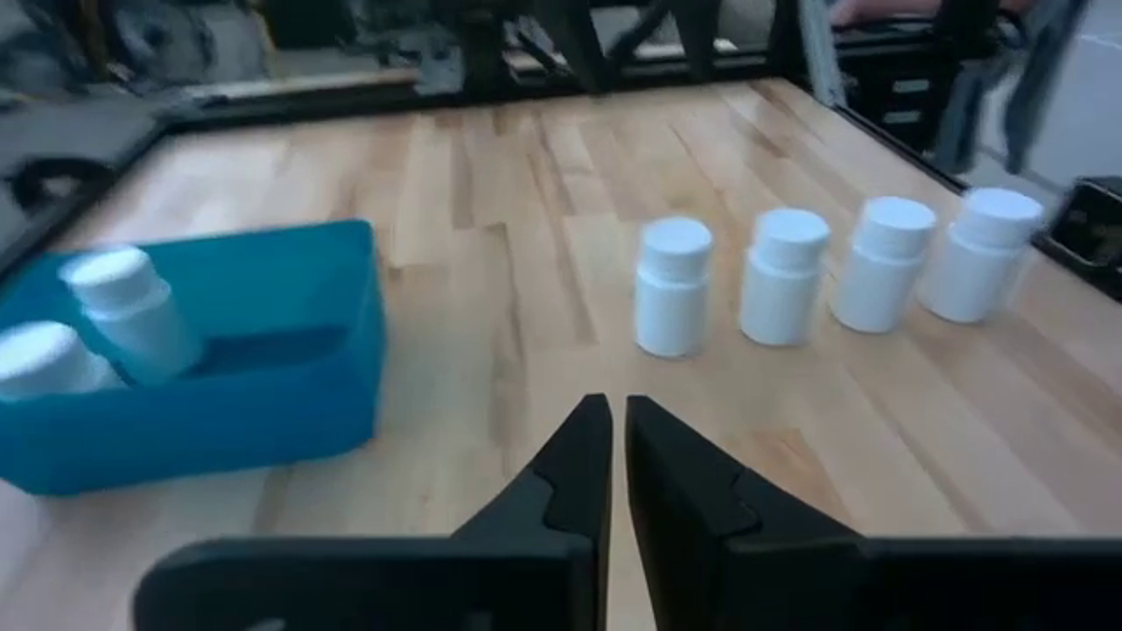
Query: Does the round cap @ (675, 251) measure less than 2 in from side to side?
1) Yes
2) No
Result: 1)
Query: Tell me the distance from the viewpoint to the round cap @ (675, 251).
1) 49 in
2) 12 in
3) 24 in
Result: 2)
